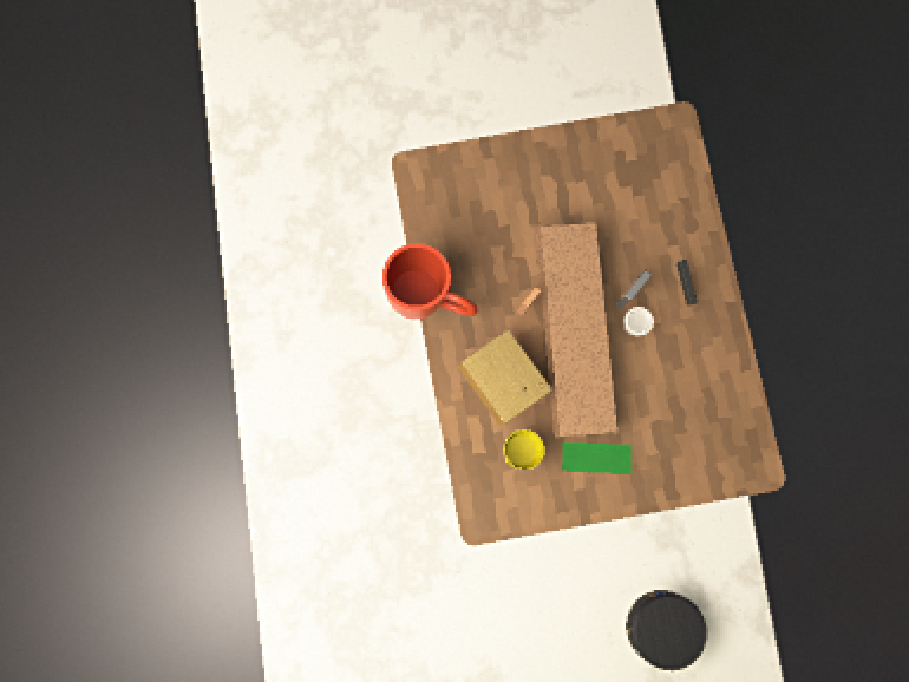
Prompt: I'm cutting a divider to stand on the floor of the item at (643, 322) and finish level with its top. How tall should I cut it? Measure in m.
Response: 0.01

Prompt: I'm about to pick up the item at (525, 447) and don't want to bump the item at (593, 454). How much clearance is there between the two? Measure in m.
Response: 0.03

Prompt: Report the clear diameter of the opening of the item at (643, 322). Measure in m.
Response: 0.03

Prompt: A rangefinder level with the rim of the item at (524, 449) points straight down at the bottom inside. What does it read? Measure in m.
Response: 0.03

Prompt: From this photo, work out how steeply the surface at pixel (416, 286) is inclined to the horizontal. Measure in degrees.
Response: 1

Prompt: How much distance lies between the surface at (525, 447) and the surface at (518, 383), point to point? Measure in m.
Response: 0.09

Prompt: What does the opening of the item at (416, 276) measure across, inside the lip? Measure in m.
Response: 0.07

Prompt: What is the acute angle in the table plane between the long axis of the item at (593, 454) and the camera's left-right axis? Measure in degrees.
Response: 3

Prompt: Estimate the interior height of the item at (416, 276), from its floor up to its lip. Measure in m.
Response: 0.09

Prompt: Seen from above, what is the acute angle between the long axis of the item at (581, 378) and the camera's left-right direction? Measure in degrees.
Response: 86

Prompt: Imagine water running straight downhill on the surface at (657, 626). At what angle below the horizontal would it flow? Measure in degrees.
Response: 0

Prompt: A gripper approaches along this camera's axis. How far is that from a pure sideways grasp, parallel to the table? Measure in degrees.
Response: 81

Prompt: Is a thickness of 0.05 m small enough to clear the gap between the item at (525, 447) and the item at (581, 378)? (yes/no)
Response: No.

